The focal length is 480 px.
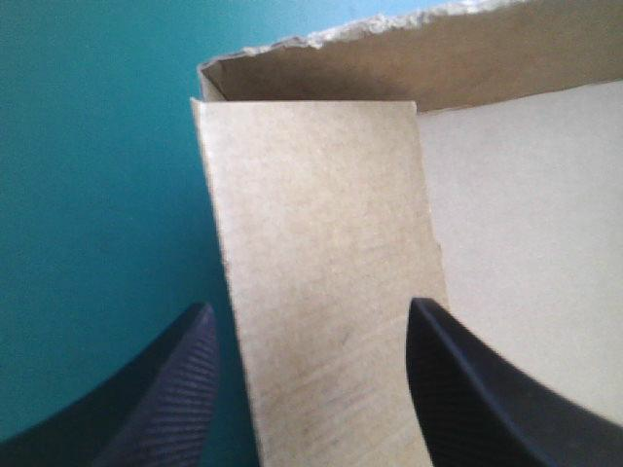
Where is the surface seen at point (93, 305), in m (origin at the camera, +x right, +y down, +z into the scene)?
(-0.109, 0.049, 0.247)

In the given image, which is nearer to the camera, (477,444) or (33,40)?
(477,444)

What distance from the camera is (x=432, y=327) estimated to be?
9.9 centimetres

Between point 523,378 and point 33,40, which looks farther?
point 33,40

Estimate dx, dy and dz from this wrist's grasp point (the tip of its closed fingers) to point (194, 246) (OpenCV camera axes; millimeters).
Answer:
(-60, -12, 128)

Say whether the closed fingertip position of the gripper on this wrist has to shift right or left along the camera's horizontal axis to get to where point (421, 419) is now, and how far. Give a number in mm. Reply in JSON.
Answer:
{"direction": "right", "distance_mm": 24}

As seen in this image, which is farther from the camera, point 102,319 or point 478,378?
point 102,319

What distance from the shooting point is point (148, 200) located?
0.25 metres

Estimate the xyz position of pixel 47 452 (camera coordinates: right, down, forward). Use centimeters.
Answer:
(-3.2, 3.0, 6.1)

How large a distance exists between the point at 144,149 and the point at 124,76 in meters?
0.04

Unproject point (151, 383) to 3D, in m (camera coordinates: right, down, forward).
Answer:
(-0.026, 0.029, 0.080)

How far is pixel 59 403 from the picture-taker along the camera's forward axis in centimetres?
24.8

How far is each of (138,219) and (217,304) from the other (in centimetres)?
5.9

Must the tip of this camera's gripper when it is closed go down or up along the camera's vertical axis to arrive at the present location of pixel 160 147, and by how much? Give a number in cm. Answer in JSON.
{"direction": "up", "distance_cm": 6.3}

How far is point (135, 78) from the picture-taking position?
0.25m

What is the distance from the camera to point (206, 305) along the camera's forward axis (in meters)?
0.11

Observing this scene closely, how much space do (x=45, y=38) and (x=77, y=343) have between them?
0.16m

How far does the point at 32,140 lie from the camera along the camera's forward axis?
9.81 inches

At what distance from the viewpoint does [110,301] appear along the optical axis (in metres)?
0.25

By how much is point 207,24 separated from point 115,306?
15.2 cm

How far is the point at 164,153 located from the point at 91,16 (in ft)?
0.26

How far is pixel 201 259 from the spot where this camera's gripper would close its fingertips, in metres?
0.14

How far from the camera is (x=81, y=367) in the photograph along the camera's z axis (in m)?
0.25

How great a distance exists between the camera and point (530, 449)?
0.06 metres
